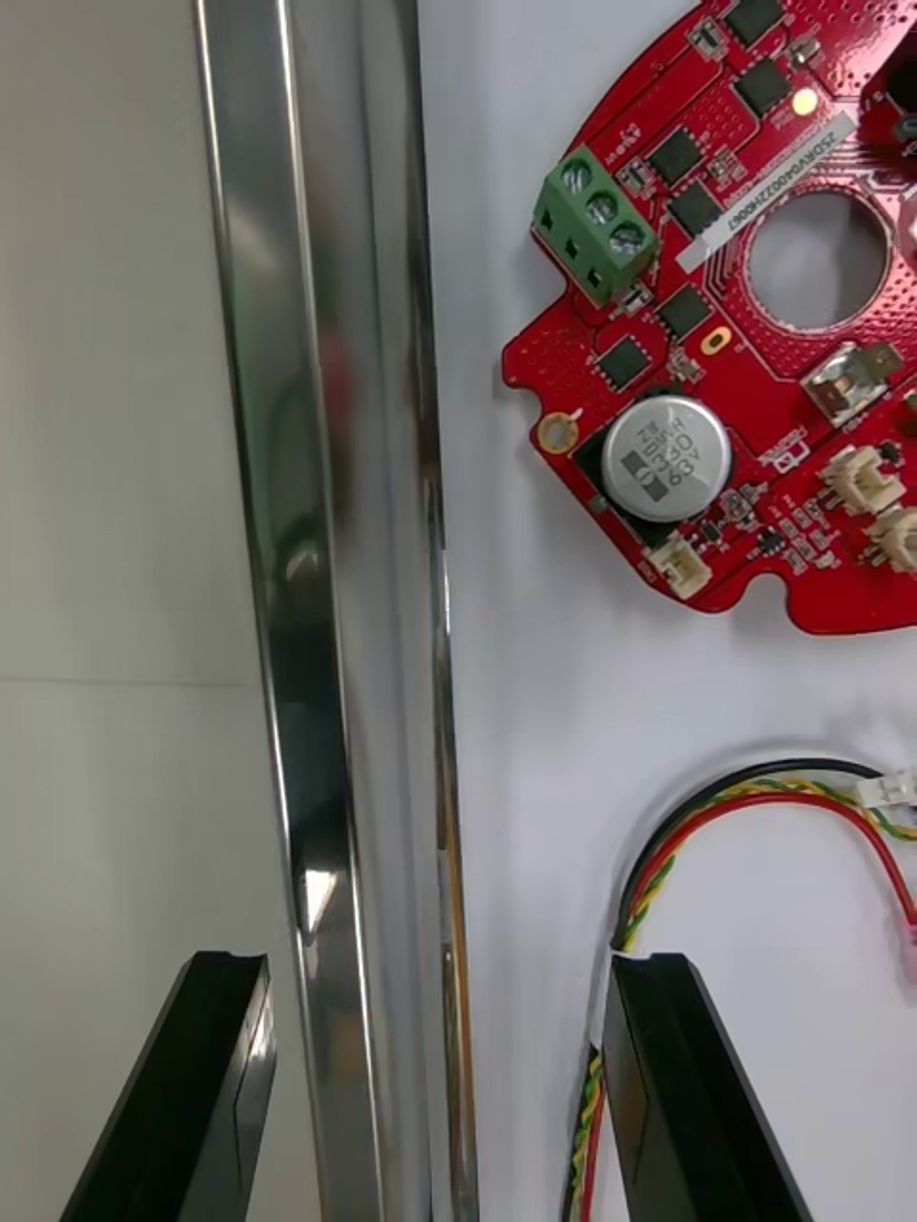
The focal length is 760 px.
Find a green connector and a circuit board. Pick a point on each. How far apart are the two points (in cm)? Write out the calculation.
Green connector: at (577, 210), depth ~ 9.3 cm
Circuit board: at (667, 163), depth ~ 10.3 cm
Difference in the image plane ~ 1.9 cm
Depth difference = 10.3 - 9.3 = 1.0 cm
Total distance = sqrt(difference in the image plane**2 + depth difference**2) = sqrt(1.9**2 + 1.0**2) = 2.1 cm
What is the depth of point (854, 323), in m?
0.103
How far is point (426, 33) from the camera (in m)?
0.103
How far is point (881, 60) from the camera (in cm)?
9.8
